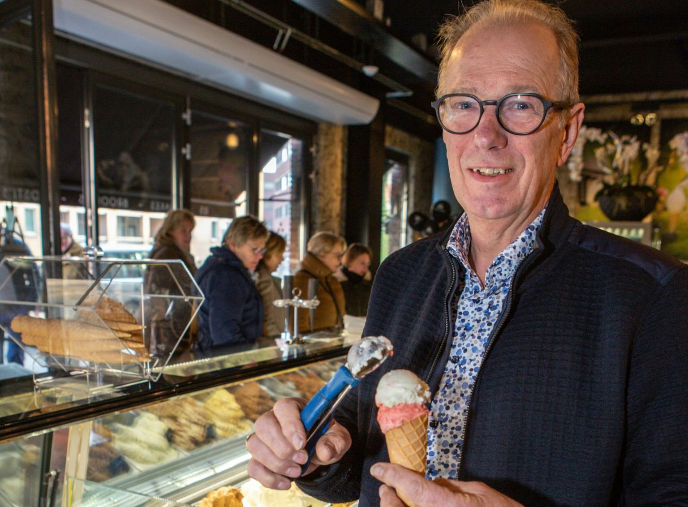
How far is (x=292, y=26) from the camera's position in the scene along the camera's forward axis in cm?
633

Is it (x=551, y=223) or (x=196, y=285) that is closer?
(x=551, y=223)

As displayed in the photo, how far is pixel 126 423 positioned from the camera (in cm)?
194

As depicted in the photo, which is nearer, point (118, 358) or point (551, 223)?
point (551, 223)

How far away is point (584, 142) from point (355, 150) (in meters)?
3.63

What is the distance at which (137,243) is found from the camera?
5.65 metres

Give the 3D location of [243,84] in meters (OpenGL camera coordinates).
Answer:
(-1.06, 1.79, -5.41)

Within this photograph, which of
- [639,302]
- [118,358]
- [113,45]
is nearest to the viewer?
[639,302]

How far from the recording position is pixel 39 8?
256 centimetres

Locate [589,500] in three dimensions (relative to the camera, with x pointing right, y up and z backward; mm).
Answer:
(458, -461, -954)

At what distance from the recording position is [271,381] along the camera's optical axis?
2.34m

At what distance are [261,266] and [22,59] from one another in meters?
2.36

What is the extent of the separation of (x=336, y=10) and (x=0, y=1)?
264cm

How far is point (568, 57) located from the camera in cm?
115

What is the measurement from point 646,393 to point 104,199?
5.14 meters

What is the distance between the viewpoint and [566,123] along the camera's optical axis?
1178 mm

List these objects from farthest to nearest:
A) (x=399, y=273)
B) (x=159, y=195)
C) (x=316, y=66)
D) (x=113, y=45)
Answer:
1. (x=316, y=66)
2. (x=159, y=195)
3. (x=113, y=45)
4. (x=399, y=273)

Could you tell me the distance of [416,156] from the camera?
11086 millimetres

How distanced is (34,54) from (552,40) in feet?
8.31

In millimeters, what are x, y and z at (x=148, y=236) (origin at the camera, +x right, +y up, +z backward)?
(-2241, 192, -5840)

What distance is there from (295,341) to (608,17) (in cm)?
623

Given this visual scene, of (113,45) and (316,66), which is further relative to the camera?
(316,66)

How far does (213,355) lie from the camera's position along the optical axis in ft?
7.22
